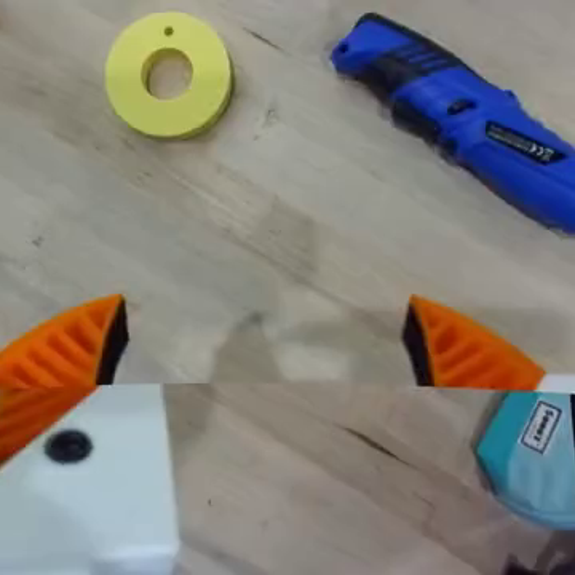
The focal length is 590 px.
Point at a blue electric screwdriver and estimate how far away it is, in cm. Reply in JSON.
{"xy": [463, 114], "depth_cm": 36.4}
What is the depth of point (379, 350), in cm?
40.2
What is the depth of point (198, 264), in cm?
41.5
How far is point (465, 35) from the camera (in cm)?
40.5
